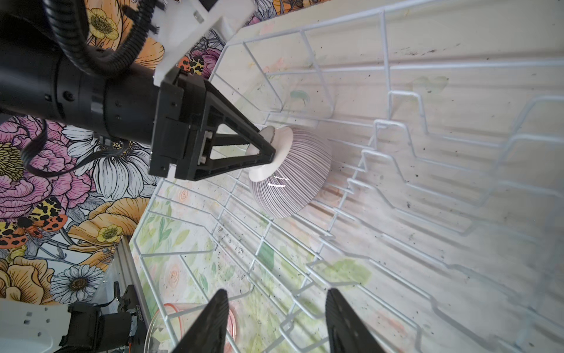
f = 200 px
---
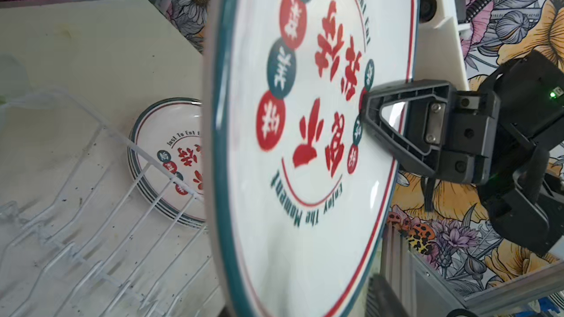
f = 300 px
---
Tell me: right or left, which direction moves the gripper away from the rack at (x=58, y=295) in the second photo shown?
right
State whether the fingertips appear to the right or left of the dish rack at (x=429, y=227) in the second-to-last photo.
left
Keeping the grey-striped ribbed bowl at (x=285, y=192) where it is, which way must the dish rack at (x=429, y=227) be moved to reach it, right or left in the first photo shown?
left
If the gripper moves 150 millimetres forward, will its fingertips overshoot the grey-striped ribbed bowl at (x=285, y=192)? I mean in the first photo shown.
yes
